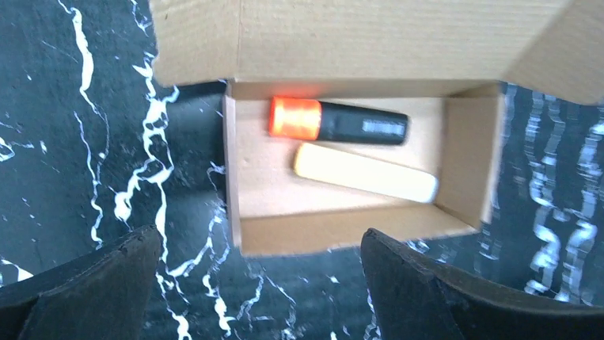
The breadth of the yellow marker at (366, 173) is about 24 millimeters.
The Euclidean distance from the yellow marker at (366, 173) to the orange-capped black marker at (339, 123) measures 44 millimeters.
